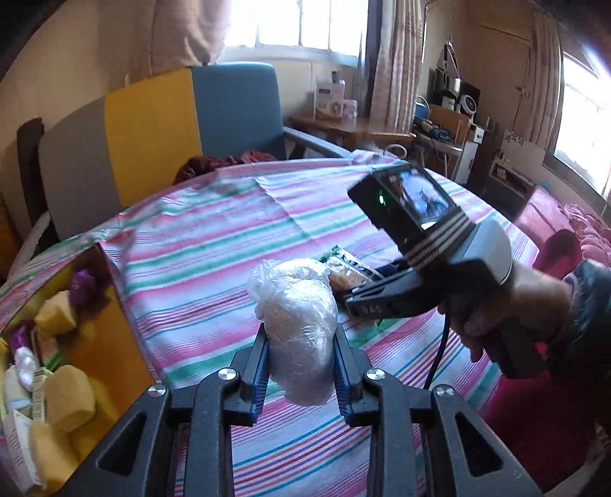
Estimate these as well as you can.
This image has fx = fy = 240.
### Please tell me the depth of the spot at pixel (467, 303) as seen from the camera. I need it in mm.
122 mm.

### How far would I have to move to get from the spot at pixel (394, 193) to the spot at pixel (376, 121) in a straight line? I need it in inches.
62.1 in.

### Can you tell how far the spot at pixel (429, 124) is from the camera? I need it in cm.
133.5 cm.

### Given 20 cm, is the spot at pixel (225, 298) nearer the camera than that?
Nope.

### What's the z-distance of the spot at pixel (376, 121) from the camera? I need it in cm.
131.5 cm.

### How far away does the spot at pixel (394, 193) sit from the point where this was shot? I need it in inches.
5.5 in.

